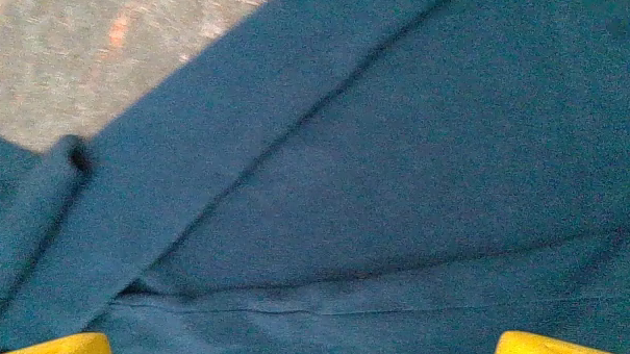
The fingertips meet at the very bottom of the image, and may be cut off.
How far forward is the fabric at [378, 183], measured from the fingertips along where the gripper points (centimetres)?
9 centimetres.
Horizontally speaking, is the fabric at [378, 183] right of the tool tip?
Yep
